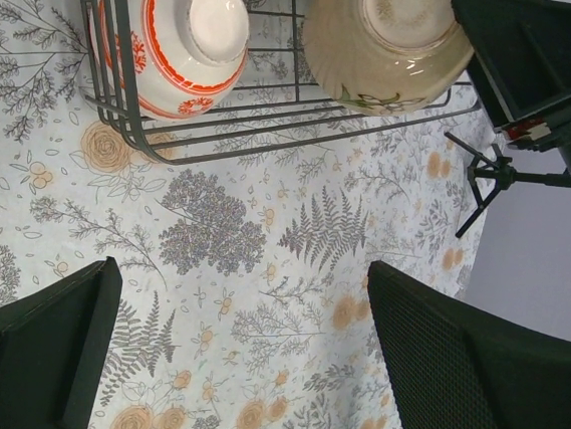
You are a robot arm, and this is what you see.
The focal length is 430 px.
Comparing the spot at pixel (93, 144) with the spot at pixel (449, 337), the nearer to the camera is the spot at pixel (449, 337).
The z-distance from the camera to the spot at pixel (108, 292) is 13.2 cm.
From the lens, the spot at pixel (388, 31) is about 25.2 cm away.
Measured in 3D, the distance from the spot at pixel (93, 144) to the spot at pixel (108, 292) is 19.8 cm.
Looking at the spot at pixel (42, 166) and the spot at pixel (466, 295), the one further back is the spot at pixel (466, 295).
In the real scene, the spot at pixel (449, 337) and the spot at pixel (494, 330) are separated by 0.9 cm, point to point.
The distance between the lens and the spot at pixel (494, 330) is 8.8 cm.
